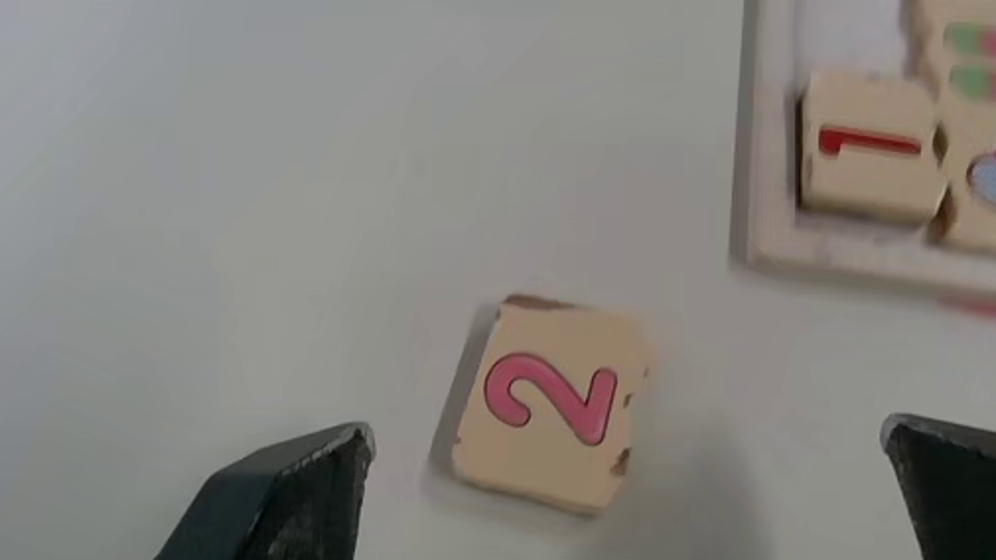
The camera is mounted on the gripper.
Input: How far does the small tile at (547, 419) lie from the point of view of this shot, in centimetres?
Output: Approximately 12.7 cm
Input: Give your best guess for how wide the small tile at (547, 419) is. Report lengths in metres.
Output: Approximately 0.026 m
